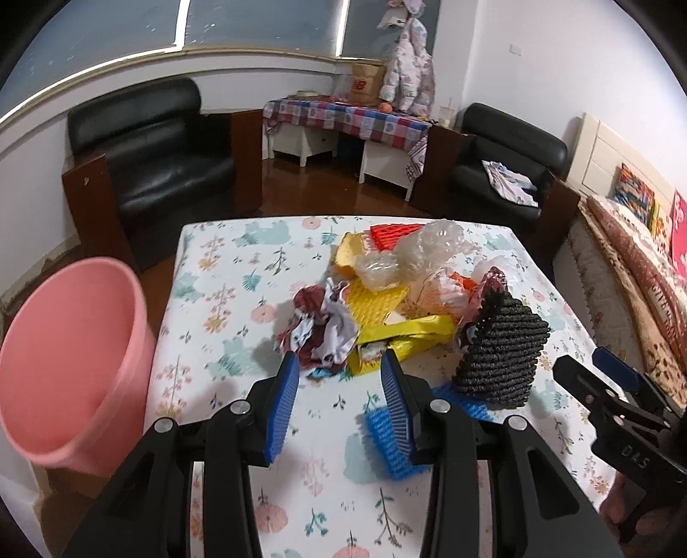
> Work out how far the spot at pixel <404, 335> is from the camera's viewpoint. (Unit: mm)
194
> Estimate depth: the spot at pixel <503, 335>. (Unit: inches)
6.4
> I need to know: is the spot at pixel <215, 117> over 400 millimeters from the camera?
Yes.
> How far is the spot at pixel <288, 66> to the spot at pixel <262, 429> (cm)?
238.8
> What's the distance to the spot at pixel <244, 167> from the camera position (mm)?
1072
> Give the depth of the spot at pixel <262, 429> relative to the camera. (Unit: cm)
7.1
